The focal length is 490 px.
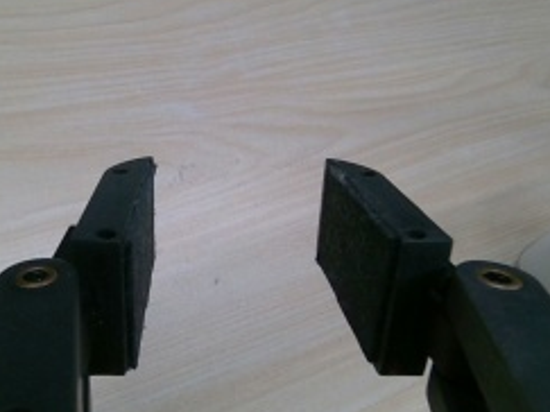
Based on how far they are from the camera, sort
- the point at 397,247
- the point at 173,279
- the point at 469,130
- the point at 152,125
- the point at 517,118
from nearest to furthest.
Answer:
the point at 397,247 → the point at 173,279 → the point at 152,125 → the point at 469,130 → the point at 517,118

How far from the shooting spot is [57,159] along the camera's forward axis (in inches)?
8.50

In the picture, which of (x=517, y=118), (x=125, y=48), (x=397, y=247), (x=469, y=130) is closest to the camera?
(x=397, y=247)

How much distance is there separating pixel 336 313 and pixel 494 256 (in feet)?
0.339

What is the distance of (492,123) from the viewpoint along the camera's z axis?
0.348m

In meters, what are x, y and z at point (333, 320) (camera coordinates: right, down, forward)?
(0.024, 0.049, 0.217)

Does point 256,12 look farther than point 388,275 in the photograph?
Yes

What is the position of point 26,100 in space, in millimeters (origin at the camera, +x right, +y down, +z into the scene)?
(-124, -53, 229)

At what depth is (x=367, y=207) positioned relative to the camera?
0.303 ft

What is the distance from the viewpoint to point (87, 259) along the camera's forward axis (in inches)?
3.02

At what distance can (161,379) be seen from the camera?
176 millimetres

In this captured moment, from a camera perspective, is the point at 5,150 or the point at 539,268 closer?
the point at 5,150

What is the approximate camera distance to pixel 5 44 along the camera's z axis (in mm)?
247

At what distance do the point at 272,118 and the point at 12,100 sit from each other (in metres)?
0.138

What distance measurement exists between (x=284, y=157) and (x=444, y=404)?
0.198m

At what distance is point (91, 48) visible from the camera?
267 millimetres

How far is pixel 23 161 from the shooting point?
20.9 centimetres

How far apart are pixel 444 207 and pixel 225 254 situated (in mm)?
132

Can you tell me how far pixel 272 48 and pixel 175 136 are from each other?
0.361 ft

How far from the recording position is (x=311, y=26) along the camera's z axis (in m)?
0.351

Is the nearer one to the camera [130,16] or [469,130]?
[130,16]

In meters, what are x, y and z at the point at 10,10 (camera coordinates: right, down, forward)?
(-0.152, -0.113, 0.263)
